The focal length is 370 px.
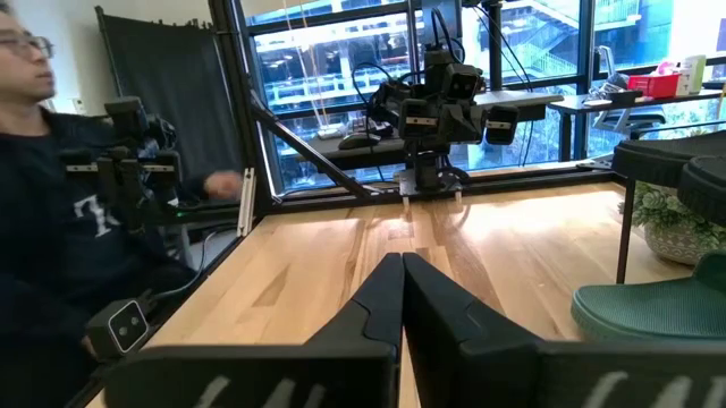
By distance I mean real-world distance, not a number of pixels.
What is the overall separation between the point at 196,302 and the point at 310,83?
326.4cm

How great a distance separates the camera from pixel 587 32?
10.938ft

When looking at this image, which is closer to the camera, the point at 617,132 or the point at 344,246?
the point at 344,246

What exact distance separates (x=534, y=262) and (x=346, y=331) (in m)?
0.486

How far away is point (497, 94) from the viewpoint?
1331 mm

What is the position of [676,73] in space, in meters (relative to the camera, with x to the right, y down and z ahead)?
(1.915, -0.826, 2.256)

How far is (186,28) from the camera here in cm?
299.0

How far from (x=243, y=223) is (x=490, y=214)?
479mm

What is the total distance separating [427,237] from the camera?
0.603 m

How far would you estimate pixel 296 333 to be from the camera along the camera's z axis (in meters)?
0.405

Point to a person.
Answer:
[57,215]

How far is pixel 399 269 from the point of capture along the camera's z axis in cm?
9.2

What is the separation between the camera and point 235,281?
0.537 meters

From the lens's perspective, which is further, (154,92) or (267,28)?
(267,28)

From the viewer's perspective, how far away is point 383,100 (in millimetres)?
895

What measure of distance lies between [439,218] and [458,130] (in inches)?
6.96

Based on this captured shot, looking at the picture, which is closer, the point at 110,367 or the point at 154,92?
the point at 110,367

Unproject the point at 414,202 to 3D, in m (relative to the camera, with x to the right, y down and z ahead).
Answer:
(0.097, -0.007, 0.776)
